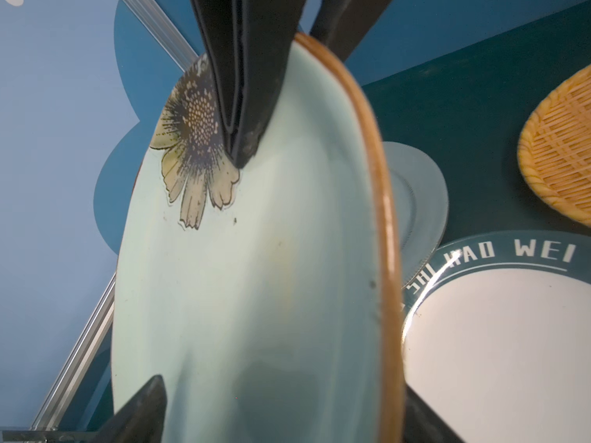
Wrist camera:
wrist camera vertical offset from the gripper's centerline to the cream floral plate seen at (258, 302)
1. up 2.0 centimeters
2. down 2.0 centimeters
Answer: 1.
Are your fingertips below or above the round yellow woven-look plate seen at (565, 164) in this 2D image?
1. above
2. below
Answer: 2.
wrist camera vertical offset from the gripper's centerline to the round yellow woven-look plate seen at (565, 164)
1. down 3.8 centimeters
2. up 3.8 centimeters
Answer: 2.
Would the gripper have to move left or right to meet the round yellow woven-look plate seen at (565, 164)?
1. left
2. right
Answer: 2.
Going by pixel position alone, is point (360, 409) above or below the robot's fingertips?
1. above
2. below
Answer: 2.
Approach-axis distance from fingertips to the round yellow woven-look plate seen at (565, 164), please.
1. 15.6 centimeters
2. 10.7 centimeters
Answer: 1.
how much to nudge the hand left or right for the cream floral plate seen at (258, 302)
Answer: left 0.3 centimeters
